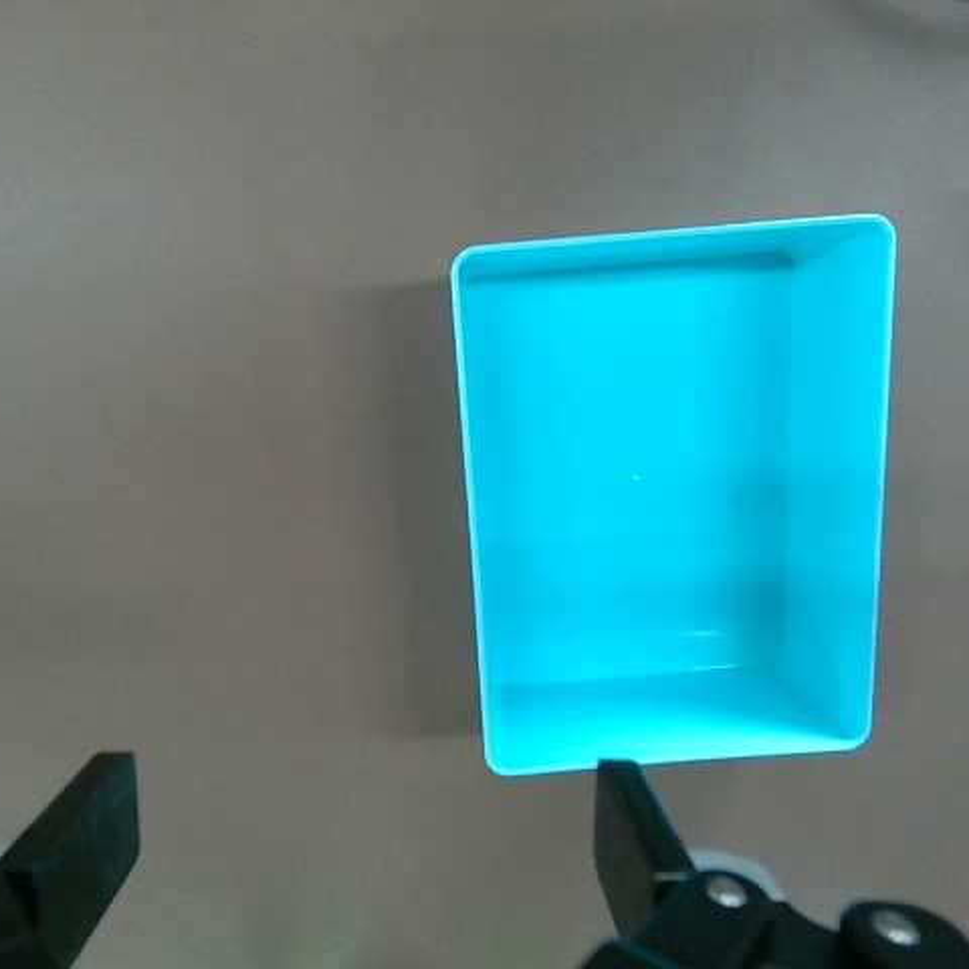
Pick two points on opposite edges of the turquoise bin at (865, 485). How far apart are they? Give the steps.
Physical size ≈ 26.1 cm
Edge pixels: (469, 511), (885, 480)
Size in the image = √((885 - 469)² + (511 - 480)²) = 417 px
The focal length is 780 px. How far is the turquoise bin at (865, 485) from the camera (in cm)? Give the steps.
Depth = focal length · physical size / size in the image = 780 · 26.1 / 417 = 48.8 cm
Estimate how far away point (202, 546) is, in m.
0.56
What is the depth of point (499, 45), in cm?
49.2
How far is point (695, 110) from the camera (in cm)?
50.0
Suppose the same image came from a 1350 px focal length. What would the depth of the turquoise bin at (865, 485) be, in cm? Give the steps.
Depth = focal length · physical size / size in the image = 1350 · 26.1 / 417 = 84.5 cm
